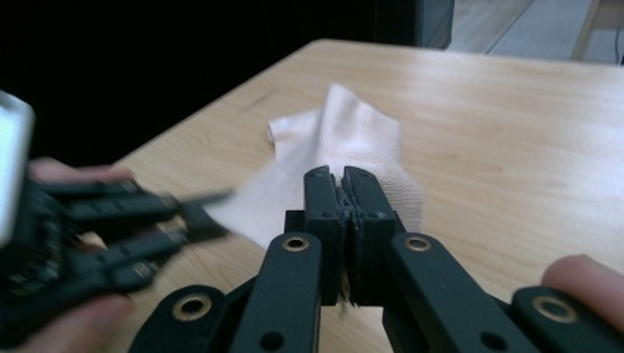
how far away is pixel 434,58 from the camera in this shot
Measure in cm.
Answer: 49.2 centimeters
How far into the scene is pixel 64,174, counting from the camera? Measure in cm.
Answer: 17.1 centimeters
Tell me how far into the scene pixel 623,202 sits, measured from the camera. Measure in cm.
Answer: 24.7 centimeters
Given 70 centimeters, is pixel 615,109 nearer the camera than that? True or false?
Answer: True
